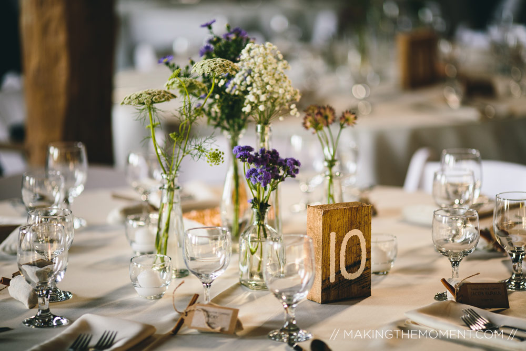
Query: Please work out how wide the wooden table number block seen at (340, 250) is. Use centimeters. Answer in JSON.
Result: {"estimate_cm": 8.5}
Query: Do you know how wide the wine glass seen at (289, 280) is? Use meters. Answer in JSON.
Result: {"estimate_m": 0.067}
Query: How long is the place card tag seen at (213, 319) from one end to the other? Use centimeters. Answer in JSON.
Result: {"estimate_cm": 7.7}
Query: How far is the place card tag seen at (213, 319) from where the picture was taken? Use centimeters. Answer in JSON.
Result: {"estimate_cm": 127.3}
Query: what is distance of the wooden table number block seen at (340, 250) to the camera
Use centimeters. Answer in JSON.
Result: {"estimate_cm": 136.9}
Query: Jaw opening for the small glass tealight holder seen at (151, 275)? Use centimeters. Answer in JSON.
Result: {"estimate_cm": 6.4}
